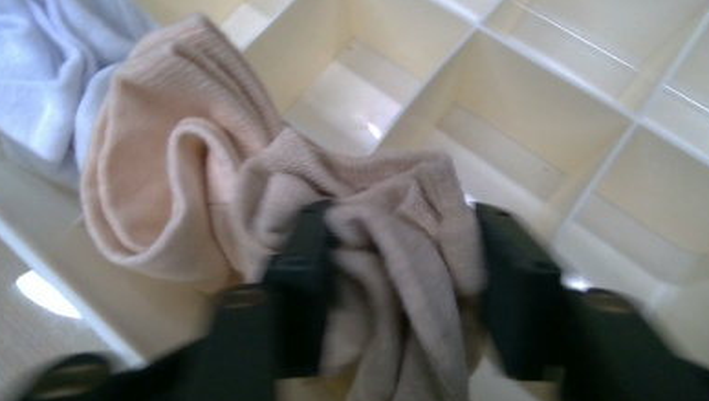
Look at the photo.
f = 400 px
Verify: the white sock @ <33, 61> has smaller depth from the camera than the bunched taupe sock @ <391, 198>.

no

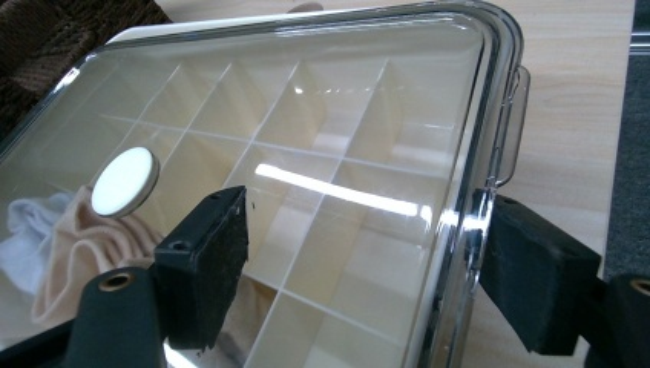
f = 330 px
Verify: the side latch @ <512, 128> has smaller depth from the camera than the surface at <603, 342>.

no

